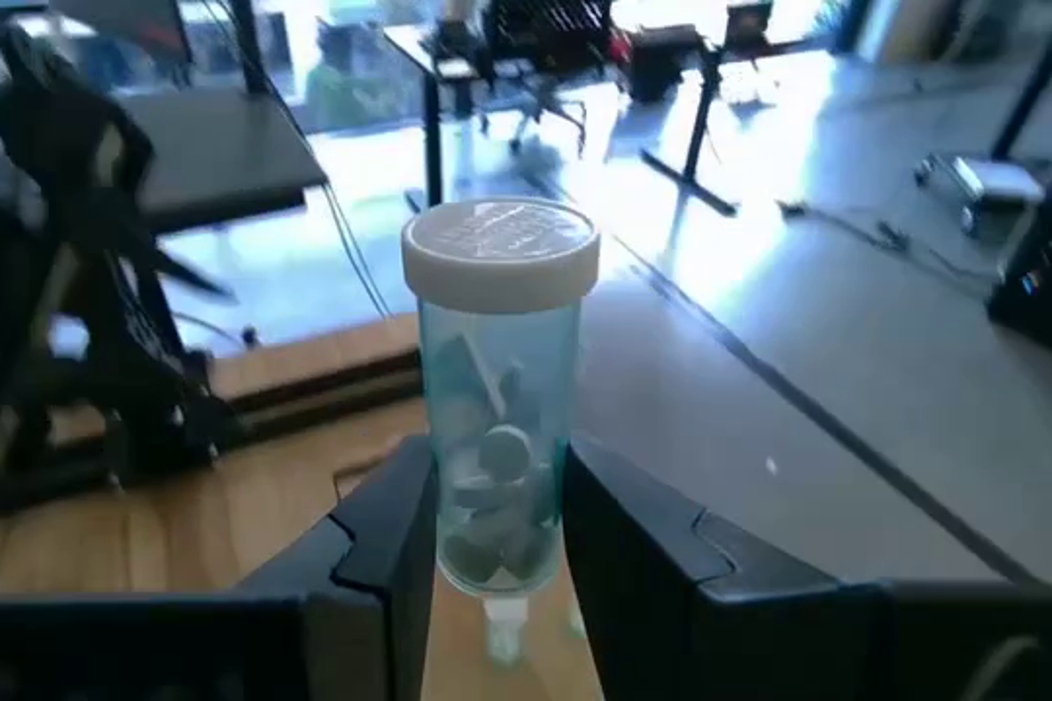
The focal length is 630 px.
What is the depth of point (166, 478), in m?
0.71
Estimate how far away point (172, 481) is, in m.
0.71
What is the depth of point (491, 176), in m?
3.25
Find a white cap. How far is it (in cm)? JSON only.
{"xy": [501, 252], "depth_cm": 7.6}
